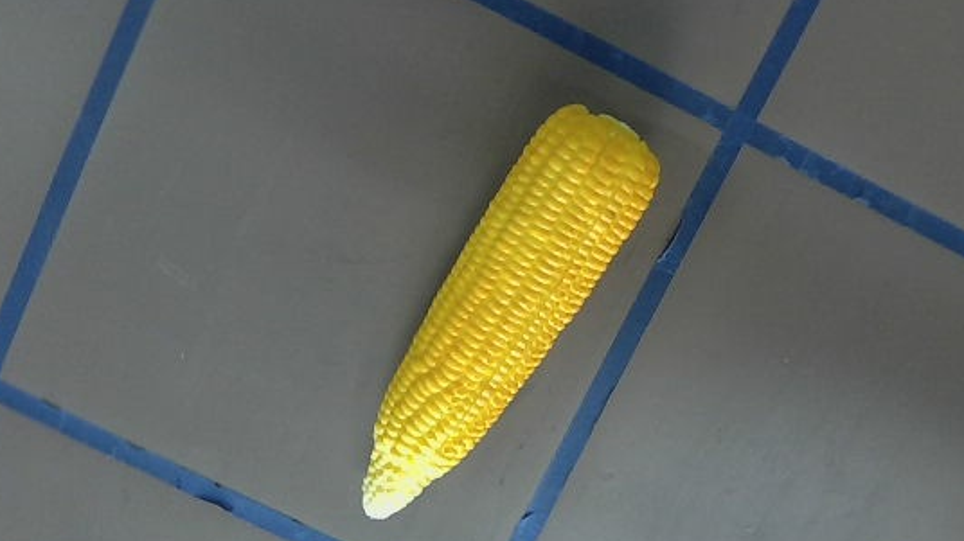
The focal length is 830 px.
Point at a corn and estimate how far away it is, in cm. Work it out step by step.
Pixel: (578, 187)
Endpoints: (369, 515), (621, 123)
Span in pixels = √((621 − 369)² + (515 − 123)²) = 466 px
Physical span ≈ 18.3 cm
Distance = focal length × physical span / span in pixels = 830 × 18.3 / 466 = 32.6 cm
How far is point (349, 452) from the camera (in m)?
0.359
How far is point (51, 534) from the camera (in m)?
0.363
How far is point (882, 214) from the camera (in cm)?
34.5
